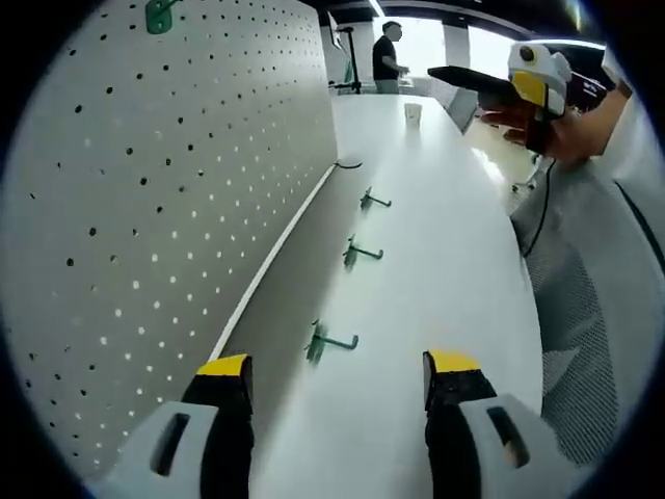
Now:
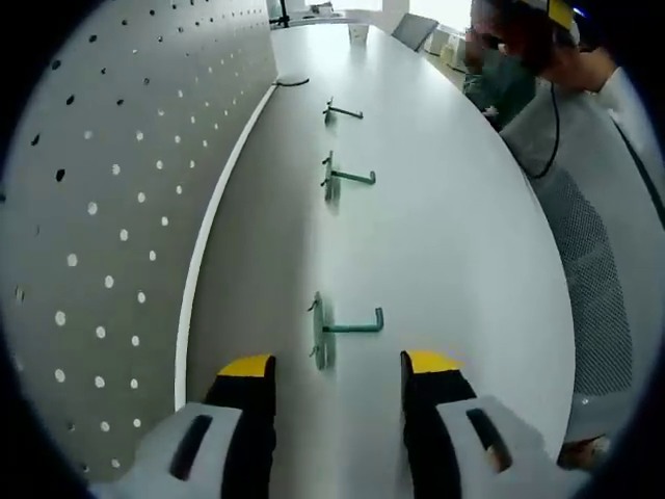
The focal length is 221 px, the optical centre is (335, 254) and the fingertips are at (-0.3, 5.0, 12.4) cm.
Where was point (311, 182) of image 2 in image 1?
[337, 251]
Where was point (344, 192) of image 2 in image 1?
[357, 262]
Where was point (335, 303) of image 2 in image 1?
[330, 328]
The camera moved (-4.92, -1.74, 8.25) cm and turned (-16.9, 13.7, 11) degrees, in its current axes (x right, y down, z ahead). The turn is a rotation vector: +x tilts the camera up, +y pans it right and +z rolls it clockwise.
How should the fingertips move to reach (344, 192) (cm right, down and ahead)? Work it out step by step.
In image 1: (357, 262)
Lens distortion: small
Corrected for the turn = (357, 262) rotated by (16.9, -13.7, -11) degrees = (298, 196)
Shift in x = 298 − 344 = -46 px
Pixels from centre = 298 − 335 = -37 px
Depth = (focal length × move right − pixels from centre × move ahead) ÷ shift = (221 × (-4.92) − (-37) × 8.25) ÷ (-46) = (-1087.32 − (-305.25)) ÷ (-46) = -782.07 ÷ (-46) = 17.0 cm
Right of the camera = (x − centre x) × depth ÷ focal length = (344 − 335) × 17.0 ÷ 221 = 0.7 cm
Down from the camera = (y − centre y) × depth ÷ focal length = (192 − 254) × 17.0 ÷ 221 = -4.8 cm
From the fingertips = (right, down, depth) − fingertips = (0.7, -4.8, 17.0) − (-0.3, 5.0, 12.4) = (1.0, -9.8, 4.6) cm
Between the fingers? no
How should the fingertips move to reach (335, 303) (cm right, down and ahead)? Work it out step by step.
In image 1: (330, 328)
Lens distortion: small
Corrected for the turn = (330, 328) rotated by (16.9, -13.7, -11) degrees = (285, 266)
Shift in x = 285 − 335 = -50 px
Pixels from centre = 285 − 335 = -50 px
Depth = (focal length × move right − pixels from centre × move ahead) ÷ shift = (221 × (-4.92) − (-50) × 8.25) ÷ (-50) = (-1087.32 − (-412.5)) ÷ (-50) = -674.82 ÷ (-50) = 13.5 cm
Right of the camera = (x − centre x) × depth ÷ focal length = (335 − 335) × 13.5 ÷ 221 = 0.0 cm
Down from the camera = (y − centre y) × depth ÷ focal length = (303 − 254) × 13.5 ÷ 221 = 3.0 cm
From the fingertips = (right, down, depth) − fingertips = (0.0, 3.0, 13.5) − (-0.3, 5.0, 12.4) = (0.3, -2.0, 1.1) cm
Between the fingers? no
